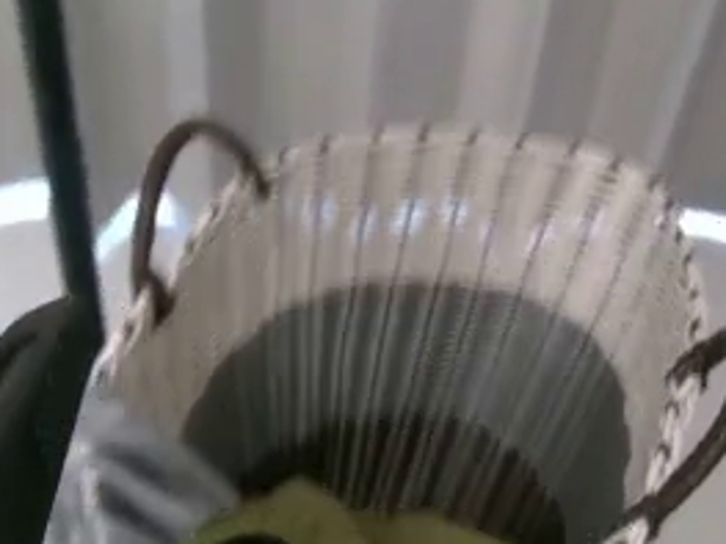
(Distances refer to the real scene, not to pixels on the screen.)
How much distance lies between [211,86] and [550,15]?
441 millimetres

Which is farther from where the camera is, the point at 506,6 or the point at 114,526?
the point at 506,6

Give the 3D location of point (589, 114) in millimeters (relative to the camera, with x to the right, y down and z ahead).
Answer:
(313, -216, 1257)

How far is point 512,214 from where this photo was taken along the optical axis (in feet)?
2.438

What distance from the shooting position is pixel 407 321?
2.632ft

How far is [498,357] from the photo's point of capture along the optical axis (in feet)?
2.697

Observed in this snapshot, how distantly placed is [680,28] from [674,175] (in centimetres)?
24.7

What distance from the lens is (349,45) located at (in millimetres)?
1194

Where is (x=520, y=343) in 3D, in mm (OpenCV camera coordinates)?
(142, 66, 806)

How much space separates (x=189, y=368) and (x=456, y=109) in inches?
30.21

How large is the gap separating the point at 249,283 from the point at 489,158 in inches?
8.44

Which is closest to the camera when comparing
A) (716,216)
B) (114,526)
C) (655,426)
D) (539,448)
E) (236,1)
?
(114,526)

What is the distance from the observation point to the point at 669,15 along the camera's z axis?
1163 mm

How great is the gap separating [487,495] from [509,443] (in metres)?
0.057

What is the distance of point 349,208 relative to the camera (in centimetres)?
70.1

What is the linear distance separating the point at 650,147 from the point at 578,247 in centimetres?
59.9

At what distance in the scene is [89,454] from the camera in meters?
0.381

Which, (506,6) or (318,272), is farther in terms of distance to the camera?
(506,6)

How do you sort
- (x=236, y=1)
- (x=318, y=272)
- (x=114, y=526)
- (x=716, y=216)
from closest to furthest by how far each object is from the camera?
(x=114, y=526) < (x=318, y=272) < (x=236, y=1) < (x=716, y=216)

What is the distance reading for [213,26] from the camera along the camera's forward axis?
1137 millimetres

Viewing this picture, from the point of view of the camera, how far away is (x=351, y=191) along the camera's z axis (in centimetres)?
69.1

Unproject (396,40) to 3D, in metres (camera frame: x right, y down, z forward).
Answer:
(0.043, -0.301, 1.194)

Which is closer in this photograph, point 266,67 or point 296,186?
point 296,186
